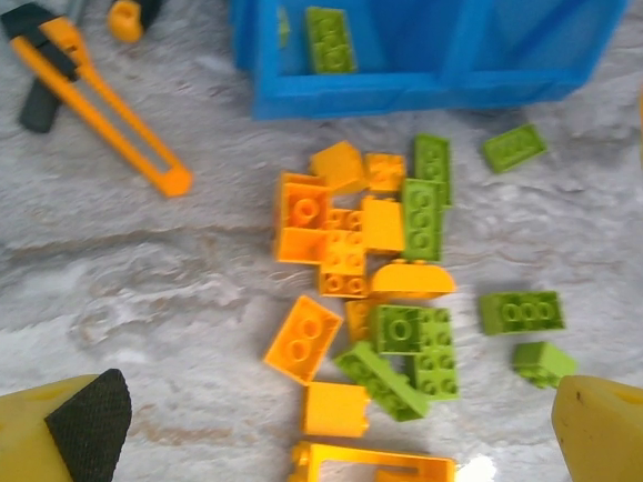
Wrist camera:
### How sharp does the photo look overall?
Slightly soft and blurry

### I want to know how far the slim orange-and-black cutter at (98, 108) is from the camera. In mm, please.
The camera is separated from the slim orange-and-black cutter at (98, 108) by 288 mm.

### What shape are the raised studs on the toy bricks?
Round, like short cylinders

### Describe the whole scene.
Orange and green toy building bricks are scattered and clustered on a grey, marbled surface. A blue container with a green brick inside sits at the top, and an orange-and-black tool lies at the upper left. Yellow gripper fingers show at the lower left and right corners.

